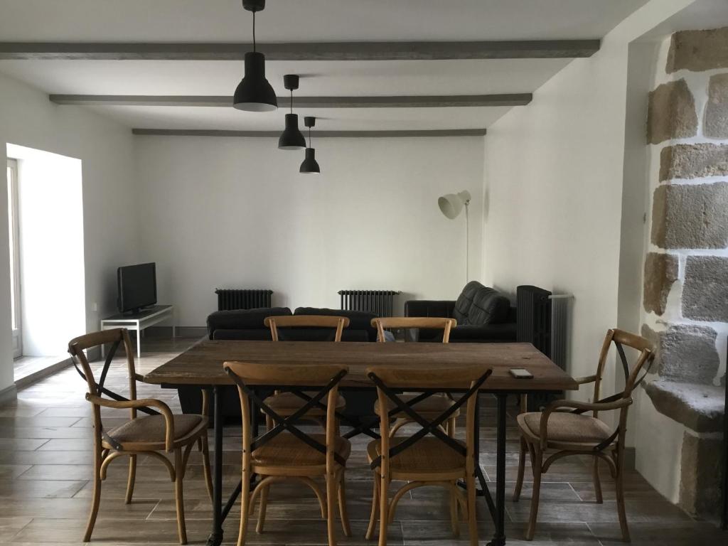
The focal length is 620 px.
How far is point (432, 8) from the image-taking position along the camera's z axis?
135 inches

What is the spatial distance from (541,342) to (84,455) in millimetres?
3181

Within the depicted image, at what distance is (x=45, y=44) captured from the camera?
13.3 ft

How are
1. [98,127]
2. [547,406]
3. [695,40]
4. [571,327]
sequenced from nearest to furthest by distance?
[547,406], [695,40], [571,327], [98,127]

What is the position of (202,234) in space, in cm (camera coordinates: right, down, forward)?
(-211, -50, 809)

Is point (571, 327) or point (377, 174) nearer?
point (571, 327)

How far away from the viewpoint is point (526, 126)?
5.72 meters

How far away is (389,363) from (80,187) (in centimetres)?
476

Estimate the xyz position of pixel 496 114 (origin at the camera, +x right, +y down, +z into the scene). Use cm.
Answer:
(141, -168, 657)

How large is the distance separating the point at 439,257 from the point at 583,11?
4.84 m

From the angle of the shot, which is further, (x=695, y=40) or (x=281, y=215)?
(x=281, y=215)

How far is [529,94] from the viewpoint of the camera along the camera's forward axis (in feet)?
18.2

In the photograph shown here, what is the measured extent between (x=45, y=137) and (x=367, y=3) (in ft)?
12.2

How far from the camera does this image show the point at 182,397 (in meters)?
4.22

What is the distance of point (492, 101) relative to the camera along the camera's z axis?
18.2 ft

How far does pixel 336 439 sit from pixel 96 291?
493 cm

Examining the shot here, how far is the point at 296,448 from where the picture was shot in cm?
261

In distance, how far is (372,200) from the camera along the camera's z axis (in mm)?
8062

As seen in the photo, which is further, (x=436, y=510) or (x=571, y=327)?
(x=571, y=327)

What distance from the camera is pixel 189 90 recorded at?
542 cm

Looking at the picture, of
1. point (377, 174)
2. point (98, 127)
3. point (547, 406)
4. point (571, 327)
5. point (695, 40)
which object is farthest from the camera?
point (377, 174)

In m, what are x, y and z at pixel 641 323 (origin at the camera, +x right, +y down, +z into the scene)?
(1.59, 0.29, 3.54)

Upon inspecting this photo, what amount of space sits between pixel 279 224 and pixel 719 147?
224 inches
